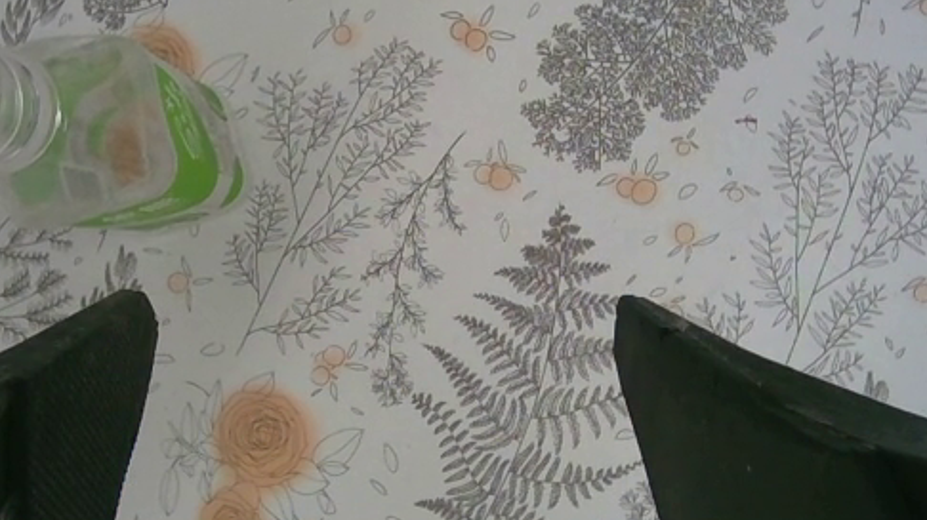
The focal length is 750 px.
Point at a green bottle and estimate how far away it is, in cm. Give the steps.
Location: (90, 136)
Endpoints: (73, 39), (73, 225)
Size in the image = 225 - 39 = 186 px
Actual size ≈ 5.7 cm
Depth = focal length × actual size / size in the image = 750 × 5.7 / 186 = 23.0 cm
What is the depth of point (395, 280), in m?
0.325
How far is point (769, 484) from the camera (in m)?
0.086
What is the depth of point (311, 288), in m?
0.329
